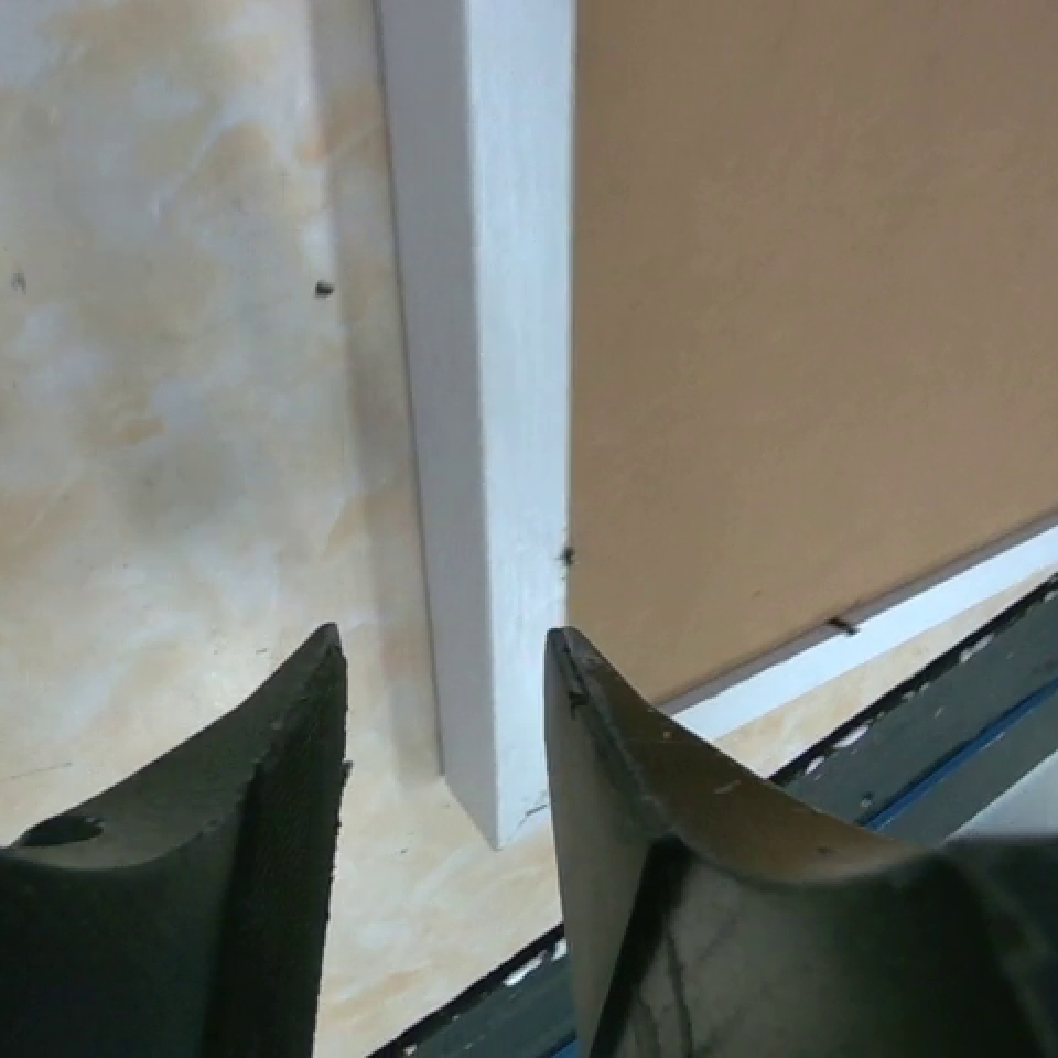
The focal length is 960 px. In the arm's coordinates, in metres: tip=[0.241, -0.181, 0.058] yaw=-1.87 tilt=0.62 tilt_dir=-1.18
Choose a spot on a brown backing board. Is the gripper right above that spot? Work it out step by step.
Brown backing board: at (966, 221)
Where the gripper would land: (334, 532)
Offset right in the image ≈ 0.150 m
Offset up in the image ≈ 0.048 m
Image right, in the arm's axes = (cos(yaw), sin(yaw)) = (cos(-1.87), sin(-1.87)) = (-0.295, -0.956)
Image up, in the arm's axes = (-sin(yaw), cos(yaw)) = (0.956, -0.295)
Move = offset right * image right + offset up * image up = 0.150 * (-0.295, -0.956) + 0.048 * (0.956, -0.295) = (0.002, -0.158) m
Target = tip + move = (0.241, -0.181) + (0.002, -0.158) = (0.243, -0.339) m
Length of the move = sqrt(0.002^2 + (-0.158)^2) = 0.158 m
Lined up (within 0.02 m)? 0.158 >= 0.02, so no
